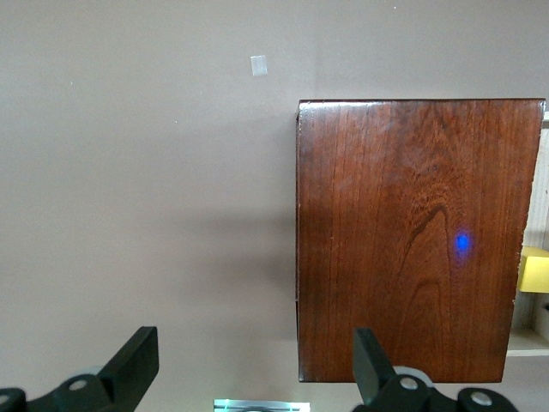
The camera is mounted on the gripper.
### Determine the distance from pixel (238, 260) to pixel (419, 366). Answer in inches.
13.1 inches.

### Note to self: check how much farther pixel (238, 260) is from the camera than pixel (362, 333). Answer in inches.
18.3 inches.

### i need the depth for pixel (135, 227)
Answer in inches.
23.6 inches.

